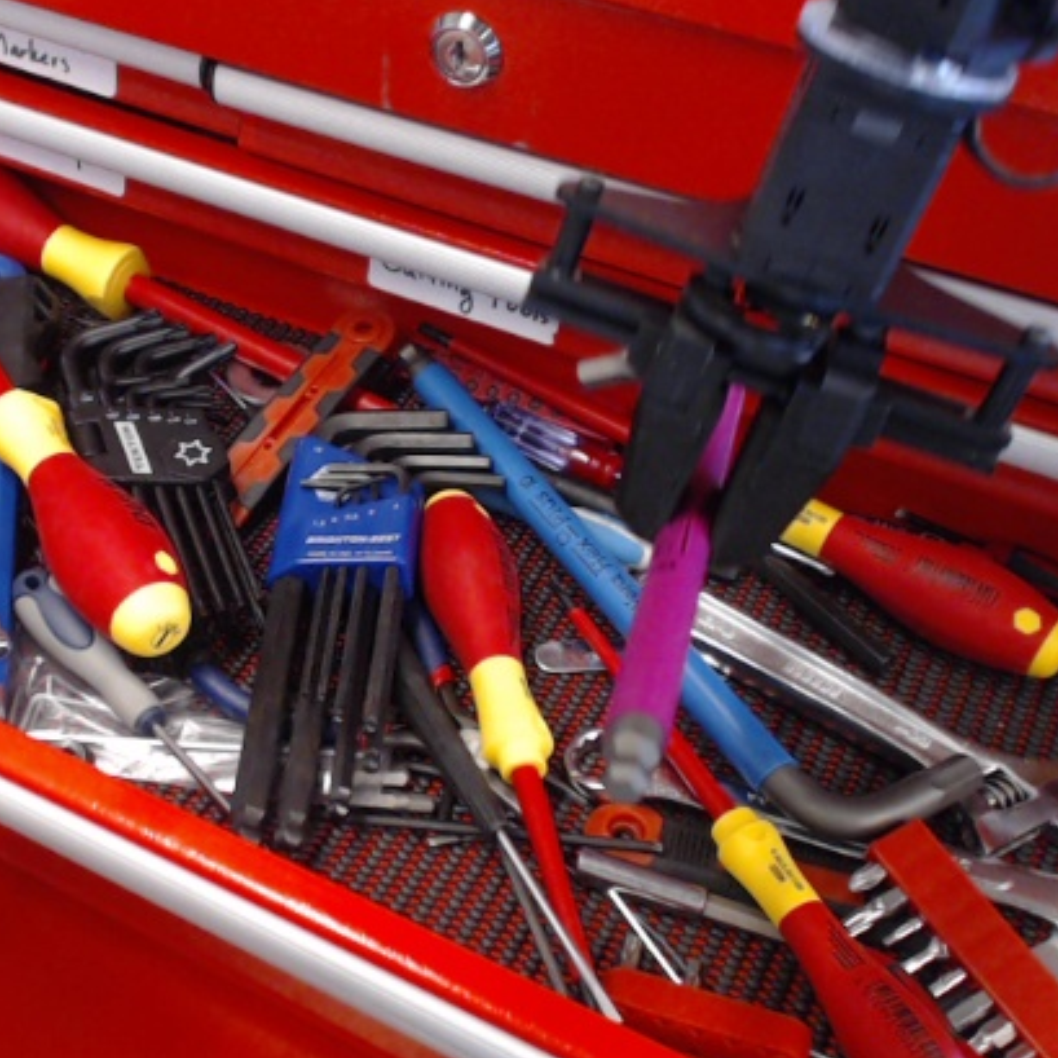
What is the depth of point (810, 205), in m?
0.295
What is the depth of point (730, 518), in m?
0.345
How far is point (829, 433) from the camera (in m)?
0.313
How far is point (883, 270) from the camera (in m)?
0.297
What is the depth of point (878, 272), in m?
0.298
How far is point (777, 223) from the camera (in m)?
0.298
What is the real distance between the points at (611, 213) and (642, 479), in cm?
5.7
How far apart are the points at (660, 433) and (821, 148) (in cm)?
6.5
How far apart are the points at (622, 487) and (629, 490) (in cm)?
0.2
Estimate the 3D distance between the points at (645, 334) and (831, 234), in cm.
4.3
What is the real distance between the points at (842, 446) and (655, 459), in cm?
3.7
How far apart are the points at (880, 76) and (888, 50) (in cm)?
0.9
